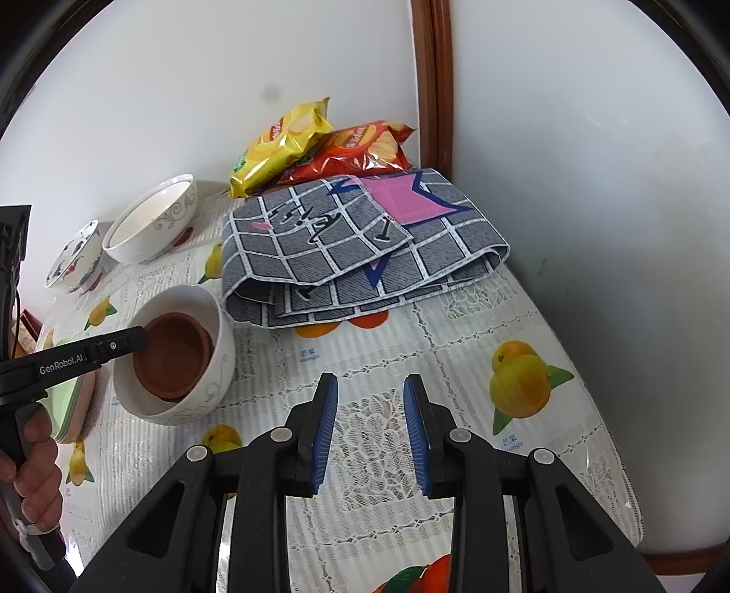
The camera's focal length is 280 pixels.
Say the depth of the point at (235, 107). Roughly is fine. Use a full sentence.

The distance between the lens and the point at (235, 107) is 0.35 metres.

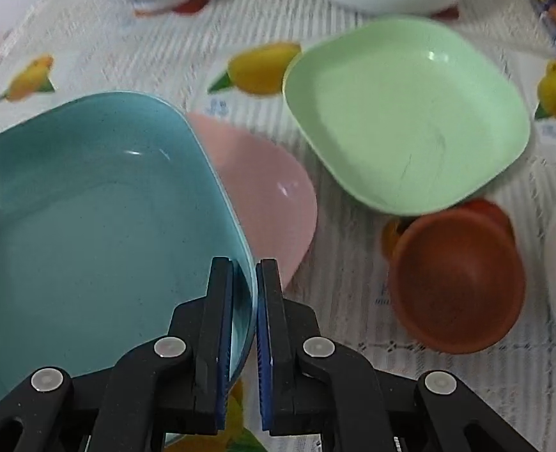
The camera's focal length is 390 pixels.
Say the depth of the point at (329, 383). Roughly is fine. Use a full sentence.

The distance between the lens and the point at (329, 383) is 0.07 metres.

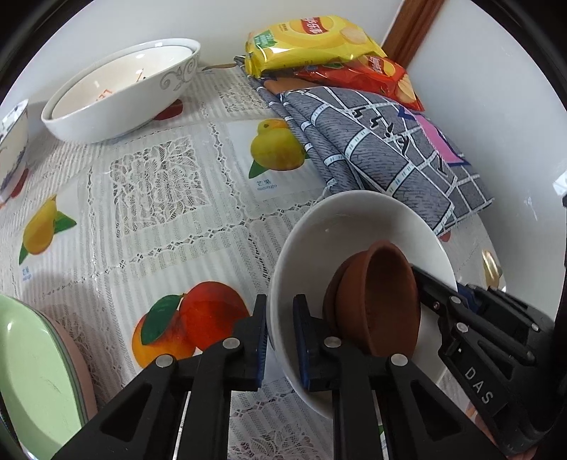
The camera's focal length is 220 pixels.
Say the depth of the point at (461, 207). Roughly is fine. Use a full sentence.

The distance between the lens and the point at (461, 207) is 0.20 metres.

